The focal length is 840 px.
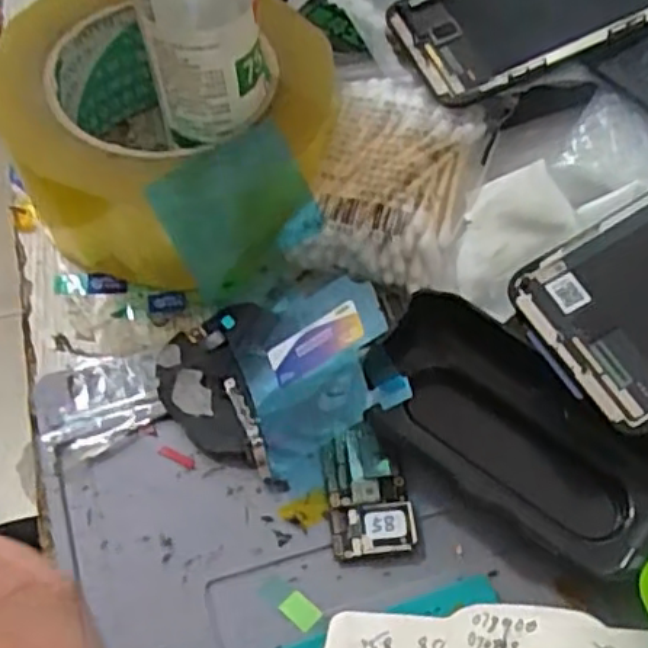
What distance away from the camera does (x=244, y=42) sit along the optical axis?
0.288m

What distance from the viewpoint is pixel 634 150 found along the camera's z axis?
1.005 ft

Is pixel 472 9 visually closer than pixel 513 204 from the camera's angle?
No

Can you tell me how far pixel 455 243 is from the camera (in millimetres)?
313

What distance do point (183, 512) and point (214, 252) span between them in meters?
0.095

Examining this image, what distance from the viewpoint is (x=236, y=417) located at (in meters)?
0.282

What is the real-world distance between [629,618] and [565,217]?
0.138 m

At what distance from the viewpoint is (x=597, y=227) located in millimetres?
284

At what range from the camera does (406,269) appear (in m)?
0.311

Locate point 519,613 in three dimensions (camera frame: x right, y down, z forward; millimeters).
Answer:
(57, 84, 230)

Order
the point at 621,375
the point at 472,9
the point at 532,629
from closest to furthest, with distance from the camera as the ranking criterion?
the point at 532,629, the point at 621,375, the point at 472,9

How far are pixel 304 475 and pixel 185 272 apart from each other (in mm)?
92

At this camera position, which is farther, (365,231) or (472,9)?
(472,9)

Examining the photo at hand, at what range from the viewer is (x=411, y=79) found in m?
0.337

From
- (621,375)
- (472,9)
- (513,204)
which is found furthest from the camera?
(472,9)

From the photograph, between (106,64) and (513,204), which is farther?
(106,64)

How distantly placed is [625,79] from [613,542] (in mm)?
172

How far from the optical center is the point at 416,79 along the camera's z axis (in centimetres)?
33.6

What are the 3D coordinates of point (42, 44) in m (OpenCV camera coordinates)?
(-0.100, -0.099, 0.332)

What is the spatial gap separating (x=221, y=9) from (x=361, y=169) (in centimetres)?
7.1

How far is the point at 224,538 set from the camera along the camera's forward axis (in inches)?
10.37

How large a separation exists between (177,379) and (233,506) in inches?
1.96

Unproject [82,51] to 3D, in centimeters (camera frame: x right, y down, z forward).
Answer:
(-8.9, -9.9, 34.0)
